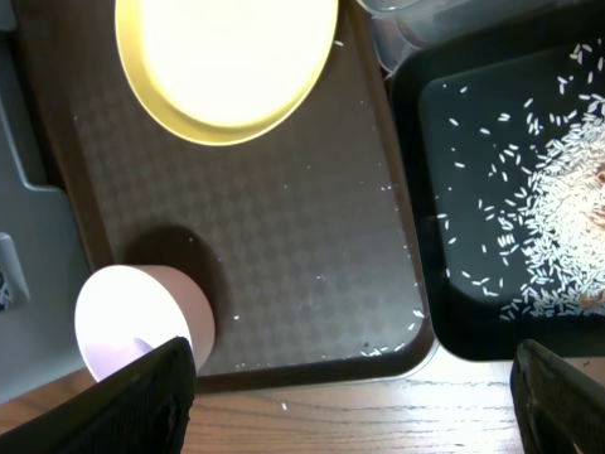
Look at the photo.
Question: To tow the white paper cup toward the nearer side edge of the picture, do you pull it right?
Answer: No

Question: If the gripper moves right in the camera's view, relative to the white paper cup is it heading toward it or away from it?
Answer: Away from it

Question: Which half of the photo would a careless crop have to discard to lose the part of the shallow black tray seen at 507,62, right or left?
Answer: Right

